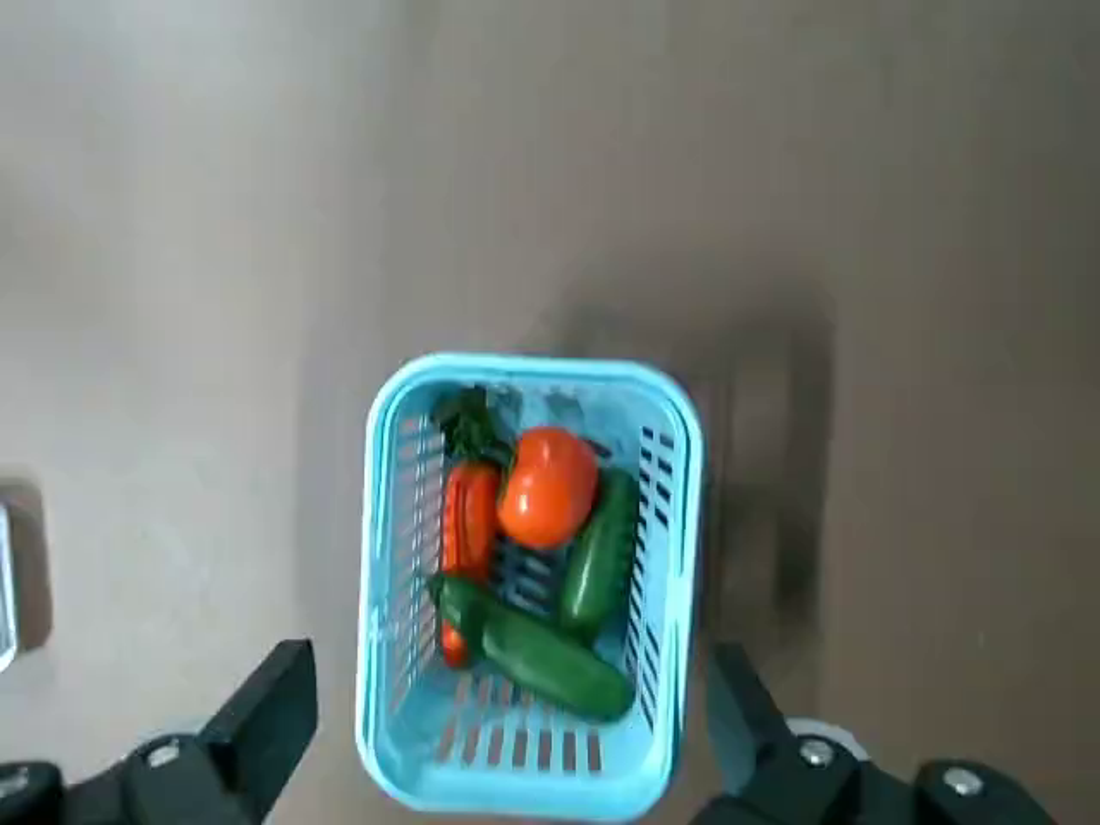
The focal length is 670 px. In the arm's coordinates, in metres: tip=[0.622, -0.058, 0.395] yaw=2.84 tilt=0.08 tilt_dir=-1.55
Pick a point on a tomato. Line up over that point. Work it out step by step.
Tomato: pixel (545, 488)
Where the gripper would land: (553, 476)
Gap right in the picture ~ -0.006 m
Gap up in the picture ~ -0.008 m
Picture right, in the arm's axes = (cos(yaw), sin(yaw)) = (cos(2.84), sin(2.84)) = (-0.955, 0.297)
Picture up, in the arm's axes = (-sin(yaw), cos(yaw)) = (-0.297, -0.955)
Move = gap right * picture right + gap up * picture up = -0.006 * (-0.955, 0.297) + (-0.008) * (-0.297, -0.955) = (0.008, 0.006) m
Target = tip + move = (0.622, -0.058) + (0.008, 0.006) = (0.630, -0.052) m
Distance to move = sqrt(0.008**2 + 0.006**2) = 0.010 m
Lined up before moving (within 0.02 m)? 0.010 < 0.02, so yes
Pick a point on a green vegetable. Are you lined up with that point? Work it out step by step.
Green vegetable: pixel (554, 659)
Where the gripper would land: (553, 476)
Gap right in the picture ~ -0.001 m
Gap up in the picture ~ -0.131 m
Picture right, in the arm's axes = (cos(yaw), sin(yaw)) = (cos(2.84), sin(2.84)) = (-0.955, 0.297)
Picture up, in the arm's axes = (-sin(yaw), cos(yaw)) = (-0.297, -0.955)
Move = gap right * picture right + gap up * picture up = -0.001 * (-0.955, 0.297) + (-0.131) * (-0.297, -0.955) = (0.040, 0.125) m
Target = tip + move = (0.622, -0.058) + (0.040, 0.125) = (0.662, 0.067) m
Distance to move = sqrt(0.040**2 + 0.125**2) = 0.131 m
Lined up (within 0.02 m)? 0.131 >= 0.02, so no
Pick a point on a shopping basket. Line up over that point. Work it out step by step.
Shopping basket: pixel (401, 688)
Where the gripper would land: (553, 476)
Gap right in the picture ~ -0.104 m
Gap up in the picture ~ -0.141 m
Picture right, in the arm's axes = (cos(yaw), sin(yaw)) = (cos(2.84), sin(2.84)) = (-0.955, 0.297)
Picture up, in the arm's axes = (-sin(yaw), cos(yaw)) = (-0.297, -0.955)
Move = gap right * picture right + gap up * picture up = -0.104 * (-0.955, 0.297) + (-0.141) * (-0.297, -0.955) = (0.141, 0.104) m
Target = tip + move = (0.622, -0.058) + (0.141, 0.104) = (0.763, 0.046) m
Distance to move = sqrt(0.141**2 + 0.104**2) = 0.175 m
Lined up before moving (within 0.02 m)? 0.175 >= 0.02, so no
